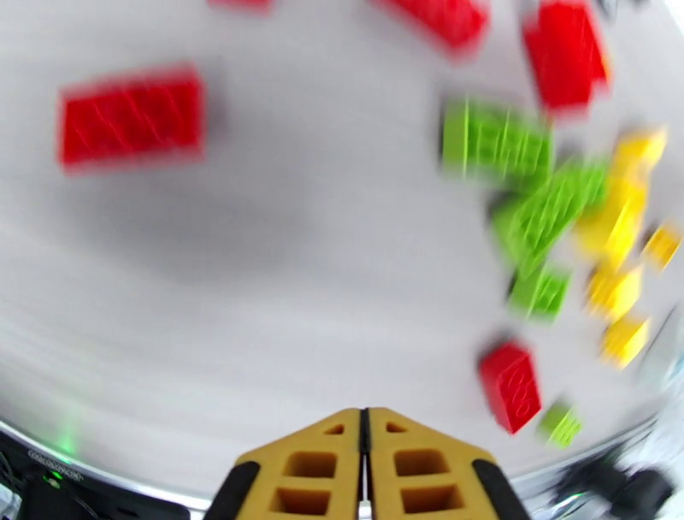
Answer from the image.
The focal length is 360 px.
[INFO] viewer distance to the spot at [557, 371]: 0.249 m
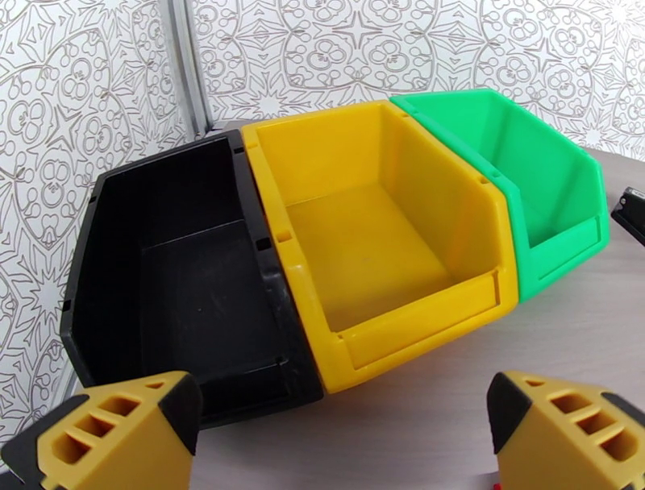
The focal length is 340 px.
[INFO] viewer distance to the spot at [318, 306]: 0.148 m
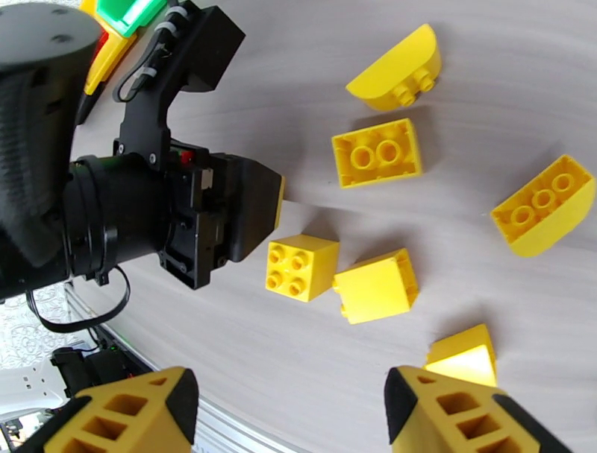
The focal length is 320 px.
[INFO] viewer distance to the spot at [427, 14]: 0.157 m
